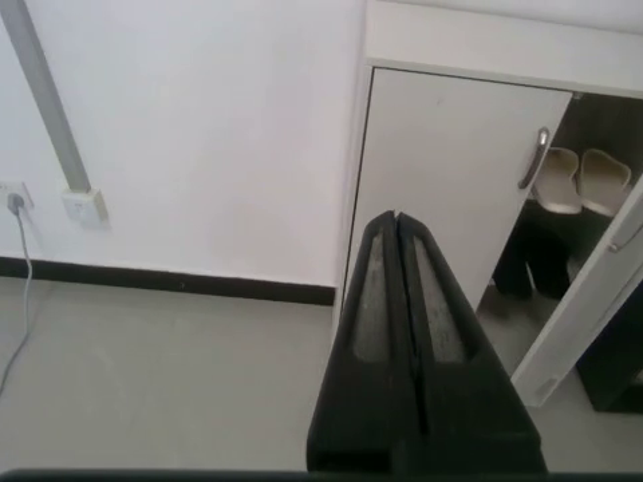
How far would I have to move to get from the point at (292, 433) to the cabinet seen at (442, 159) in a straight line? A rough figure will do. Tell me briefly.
The estimated distance from the cabinet seen at (442, 159) to the point at (292, 433) is 68 cm.
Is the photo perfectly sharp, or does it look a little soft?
The photo looks a little soft, with fine details slightly blurred.
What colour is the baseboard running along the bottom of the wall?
The baseboard is black.
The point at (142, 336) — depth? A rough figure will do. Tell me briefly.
From where the picture was taken, the point at (142, 336) is about 110 cm away.
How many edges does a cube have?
A cube has 12 edges.
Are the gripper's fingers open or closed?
The gripper is closed, with its two fingers touching or nearly touching.
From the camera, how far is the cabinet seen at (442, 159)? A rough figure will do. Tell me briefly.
Measured from the camera, the cabinet seen at (442, 159) is 57 cm away.
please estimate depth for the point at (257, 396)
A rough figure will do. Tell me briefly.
Relative to the camera, the point at (257, 396) sits at a depth of 100 cm.
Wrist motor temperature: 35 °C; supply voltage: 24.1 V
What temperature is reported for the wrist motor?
35 °C
